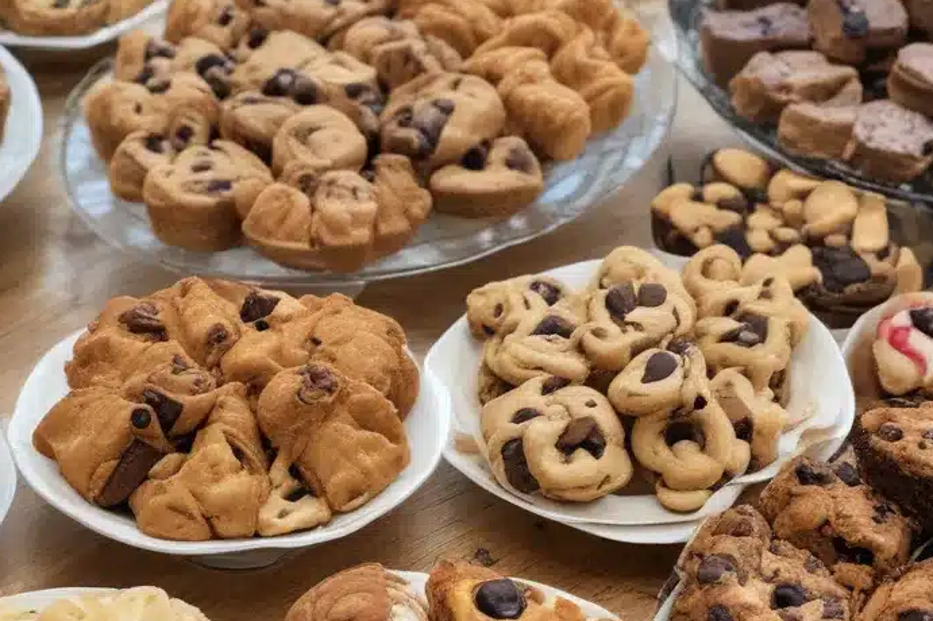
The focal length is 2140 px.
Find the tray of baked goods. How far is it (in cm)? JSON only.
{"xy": [367, 115], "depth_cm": 112.5}
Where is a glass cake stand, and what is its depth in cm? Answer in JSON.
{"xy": [434, 238], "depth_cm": 110.0}
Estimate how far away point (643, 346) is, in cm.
97.6
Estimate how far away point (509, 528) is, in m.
0.998
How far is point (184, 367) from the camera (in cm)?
94.2
